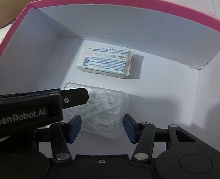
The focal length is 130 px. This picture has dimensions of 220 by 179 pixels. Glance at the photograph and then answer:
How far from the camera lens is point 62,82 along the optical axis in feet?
0.741

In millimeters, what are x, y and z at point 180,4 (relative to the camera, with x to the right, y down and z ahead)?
(84, -98, 117)

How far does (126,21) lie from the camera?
15.0 cm

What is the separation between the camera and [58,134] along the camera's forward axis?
0.077 meters

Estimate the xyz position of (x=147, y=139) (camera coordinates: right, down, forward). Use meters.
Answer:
(0.023, 0.030, 0.074)

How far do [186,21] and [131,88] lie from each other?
121mm

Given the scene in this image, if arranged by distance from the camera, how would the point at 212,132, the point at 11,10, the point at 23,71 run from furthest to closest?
the point at 11,10 > the point at 23,71 > the point at 212,132

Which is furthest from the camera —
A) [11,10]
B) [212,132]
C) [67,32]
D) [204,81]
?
[11,10]

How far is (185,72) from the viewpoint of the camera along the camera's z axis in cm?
18.3

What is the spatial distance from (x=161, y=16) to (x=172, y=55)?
0.251 ft

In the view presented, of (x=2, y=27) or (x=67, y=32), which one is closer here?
(x=67, y=32)

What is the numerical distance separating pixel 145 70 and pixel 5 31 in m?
0.491

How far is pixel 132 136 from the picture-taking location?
0.101 meters

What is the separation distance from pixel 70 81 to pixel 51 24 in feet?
0.383

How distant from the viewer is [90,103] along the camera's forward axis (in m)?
0.148

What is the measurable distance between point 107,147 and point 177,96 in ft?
0.417

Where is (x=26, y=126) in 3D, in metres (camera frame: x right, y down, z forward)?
(-0.049, 0.022, 0.065)

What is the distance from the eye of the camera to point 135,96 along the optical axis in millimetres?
192

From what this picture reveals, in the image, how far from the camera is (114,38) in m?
0.202

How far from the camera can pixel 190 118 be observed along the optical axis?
0.163 metres

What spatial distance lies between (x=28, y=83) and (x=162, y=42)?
0.782 ft

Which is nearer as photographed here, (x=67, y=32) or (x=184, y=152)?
(x=184, y=152)

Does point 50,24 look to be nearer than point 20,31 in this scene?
No
